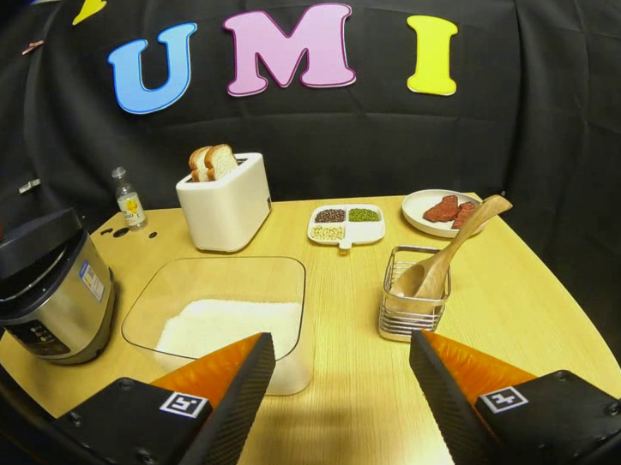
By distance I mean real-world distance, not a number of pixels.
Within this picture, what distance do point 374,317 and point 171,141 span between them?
746 mm

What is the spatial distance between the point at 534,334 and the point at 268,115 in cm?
79.6

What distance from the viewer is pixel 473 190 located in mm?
818

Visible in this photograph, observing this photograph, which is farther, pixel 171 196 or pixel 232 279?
pixel 171 196

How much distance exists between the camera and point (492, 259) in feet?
1.35

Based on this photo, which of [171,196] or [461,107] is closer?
[461,107]

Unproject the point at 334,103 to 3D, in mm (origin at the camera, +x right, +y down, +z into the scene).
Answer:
(57, -396, 666)

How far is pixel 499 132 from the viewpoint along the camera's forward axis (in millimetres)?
701

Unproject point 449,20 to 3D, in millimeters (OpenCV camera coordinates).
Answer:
(398, -728, 501)

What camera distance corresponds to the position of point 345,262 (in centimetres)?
47.2

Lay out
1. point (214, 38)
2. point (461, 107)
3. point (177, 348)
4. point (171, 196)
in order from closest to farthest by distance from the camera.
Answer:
point (177, 348), point (214, 38), point (461, 107), point (171, 196)

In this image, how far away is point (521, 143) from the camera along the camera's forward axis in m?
0.68

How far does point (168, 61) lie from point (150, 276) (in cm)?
65.9

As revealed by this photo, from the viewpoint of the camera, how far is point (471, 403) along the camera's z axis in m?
0.06

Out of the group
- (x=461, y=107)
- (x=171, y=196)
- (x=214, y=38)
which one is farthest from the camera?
(x=171, y=196)

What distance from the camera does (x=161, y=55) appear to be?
0.55 metres

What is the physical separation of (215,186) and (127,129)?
20.98 inches

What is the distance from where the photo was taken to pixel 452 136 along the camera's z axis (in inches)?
28.24

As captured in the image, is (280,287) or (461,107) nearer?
(280,287)

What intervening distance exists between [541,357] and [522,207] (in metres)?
0.74

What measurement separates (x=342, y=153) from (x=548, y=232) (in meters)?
0.75

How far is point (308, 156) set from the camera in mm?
747

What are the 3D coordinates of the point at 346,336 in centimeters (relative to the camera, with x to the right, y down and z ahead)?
(4.4, 15.4, 33.3)
